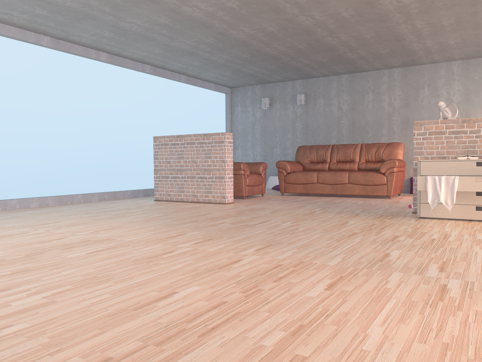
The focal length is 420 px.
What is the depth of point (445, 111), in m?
4.611
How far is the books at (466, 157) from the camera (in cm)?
426.3
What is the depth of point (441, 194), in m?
4.005
